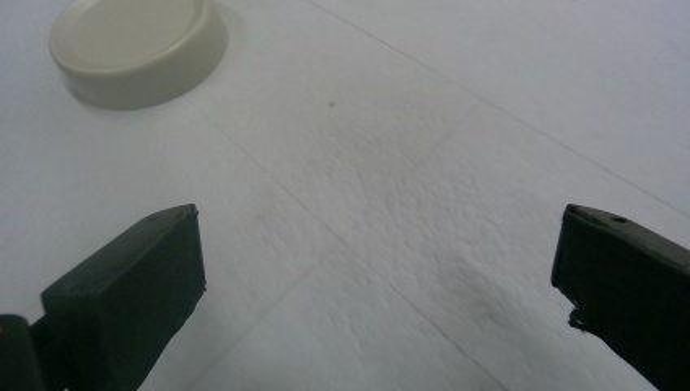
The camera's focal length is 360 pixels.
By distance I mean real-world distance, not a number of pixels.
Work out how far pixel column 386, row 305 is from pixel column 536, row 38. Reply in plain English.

The distance of pixel column 386, row 305 from pixel column 536, row 38 is about 158 mm.

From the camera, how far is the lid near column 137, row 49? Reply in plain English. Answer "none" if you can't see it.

The camera sees the lid near column 137, row 49 at a depth of 169 mm.

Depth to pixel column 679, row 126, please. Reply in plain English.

The depth at pixel column 679, row 126 is 153 mm.

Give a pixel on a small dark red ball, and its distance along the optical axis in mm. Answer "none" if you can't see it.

none

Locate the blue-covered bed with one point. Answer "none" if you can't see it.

none

